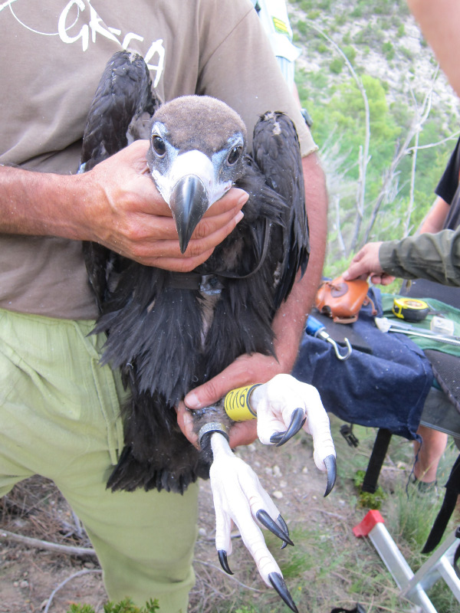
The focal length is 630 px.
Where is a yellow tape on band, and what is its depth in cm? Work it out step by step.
Location: (239, 404)
Edge pixels: (236, 421), (245, 385)
Span in the image = sqrt((245 - 236)**2 + (421 - 385)**2) = 37 px
True span ~ 4.3 cm
Distance = focal length * true span / span in the image = 630 * 4.3 / 37 = 73.2 cm
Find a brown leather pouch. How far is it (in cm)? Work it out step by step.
Location: (343, 299)
Edge pixels: (316, 300), (369, 298)
Span in the image = sqrt((369 - 316)**2 + (300 - 298)**2) = 53 px
True span ~ 9.7 cm
Distance = focal length * true span / span in the image = 630 * 9.7 / 53 = 115.3 cm
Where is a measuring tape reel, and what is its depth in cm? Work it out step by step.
Location: (410, 309)
Edge pixels: (392, 306), (429, 311)
Span in the image = sqrt((429 - 392)**2 + (311 - 306)**2) = 37 px
True span ~ 6.7 cm
Distance = focal length * true span / span in the image = 630 * 6.7 / 37 = 114.1 cm
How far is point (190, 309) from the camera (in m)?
0.768
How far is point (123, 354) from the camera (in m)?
0.752
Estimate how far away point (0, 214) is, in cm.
66.8
